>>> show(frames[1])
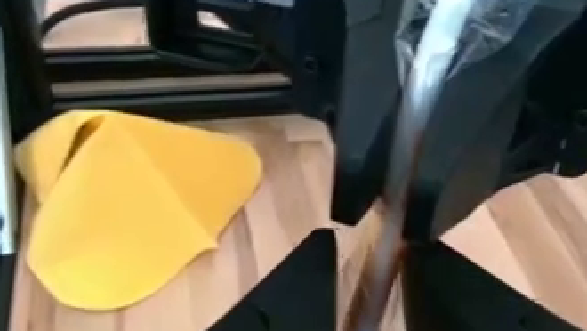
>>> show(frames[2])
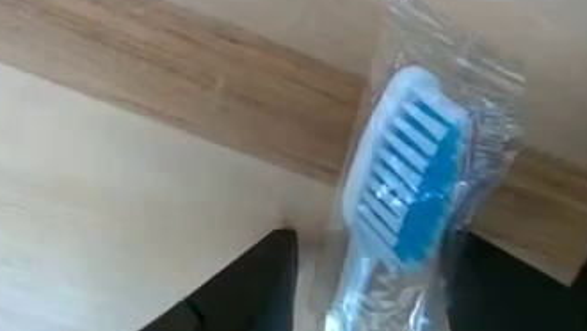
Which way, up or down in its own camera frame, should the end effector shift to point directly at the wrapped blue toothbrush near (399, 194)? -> Up.
